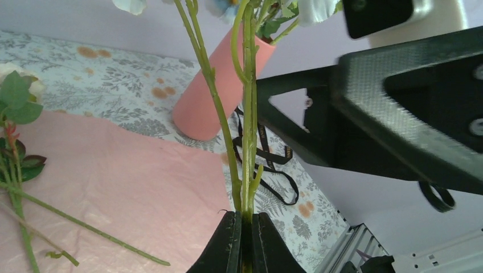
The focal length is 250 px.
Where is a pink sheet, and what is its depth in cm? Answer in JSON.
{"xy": [138, 184], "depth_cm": 42.4}
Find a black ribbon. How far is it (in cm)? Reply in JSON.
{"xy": [274, 158], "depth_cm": 72.7}
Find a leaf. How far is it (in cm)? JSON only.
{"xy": [14, 90], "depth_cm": 33.8}
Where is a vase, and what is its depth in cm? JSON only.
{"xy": [195, 116], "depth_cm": 53.9}
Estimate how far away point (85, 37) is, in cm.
56.9
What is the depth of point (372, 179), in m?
0.755
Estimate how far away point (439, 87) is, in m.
0.099
